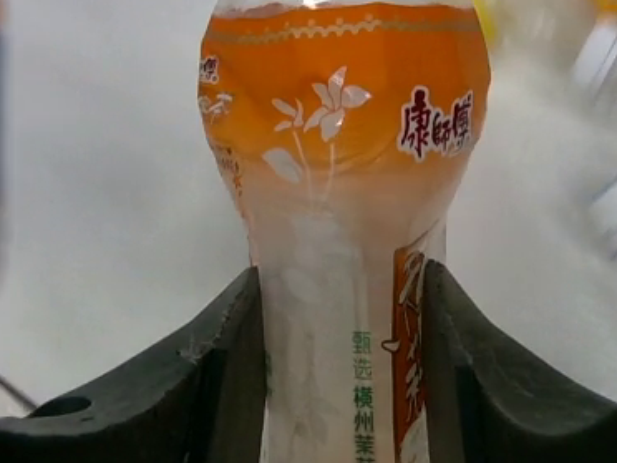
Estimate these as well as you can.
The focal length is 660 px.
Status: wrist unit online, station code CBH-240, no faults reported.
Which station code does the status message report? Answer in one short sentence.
The station code is CBH-240.
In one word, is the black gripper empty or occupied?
Occupied
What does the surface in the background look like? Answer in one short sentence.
It is a plain, pale grey surface.
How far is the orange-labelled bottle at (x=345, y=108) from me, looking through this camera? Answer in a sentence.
The distance from the camera to the orange-labelled bottle at (x=345, y=108) comes out to 10.9 centimetres.
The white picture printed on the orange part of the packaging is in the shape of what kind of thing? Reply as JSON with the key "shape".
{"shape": "flower"}
